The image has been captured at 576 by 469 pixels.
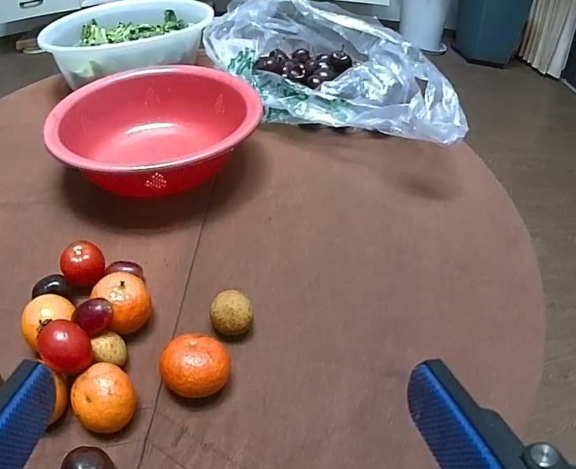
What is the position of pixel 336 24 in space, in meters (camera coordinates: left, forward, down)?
(-0.059, 0.429, -0.228)

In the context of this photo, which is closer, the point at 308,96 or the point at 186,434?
the point at 186,434

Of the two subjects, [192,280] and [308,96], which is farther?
[308,96]

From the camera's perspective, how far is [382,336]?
269 mm

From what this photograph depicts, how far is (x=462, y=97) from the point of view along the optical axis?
6.109ft

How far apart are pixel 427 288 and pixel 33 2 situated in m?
2.253

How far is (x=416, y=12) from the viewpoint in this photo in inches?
80.98

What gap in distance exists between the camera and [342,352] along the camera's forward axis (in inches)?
10.15

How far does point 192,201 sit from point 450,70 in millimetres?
2190

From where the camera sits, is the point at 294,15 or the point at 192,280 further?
the point at 294,15

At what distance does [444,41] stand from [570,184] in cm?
135.6

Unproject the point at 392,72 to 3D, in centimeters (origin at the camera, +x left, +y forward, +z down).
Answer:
(-11.0, 40.9, -16.4)

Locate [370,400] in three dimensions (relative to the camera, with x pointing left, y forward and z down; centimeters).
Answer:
(-5.0, 23.5, 9.6)

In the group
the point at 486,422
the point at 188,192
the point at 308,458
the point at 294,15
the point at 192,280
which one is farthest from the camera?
the point at 294,15

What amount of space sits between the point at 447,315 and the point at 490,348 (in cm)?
4.0

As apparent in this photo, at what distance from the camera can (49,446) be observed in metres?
0.190

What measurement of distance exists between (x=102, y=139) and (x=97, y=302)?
0.216 metres

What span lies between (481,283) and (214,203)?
22.4 centimetres

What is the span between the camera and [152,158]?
375mm

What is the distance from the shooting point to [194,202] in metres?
0.348

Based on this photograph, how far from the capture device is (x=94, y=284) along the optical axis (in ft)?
0.838

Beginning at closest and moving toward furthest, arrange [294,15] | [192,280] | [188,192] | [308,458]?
1. [308,458]
2. [192,280]
3. [188,192]
4. [294,15]

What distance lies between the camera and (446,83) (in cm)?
39.3
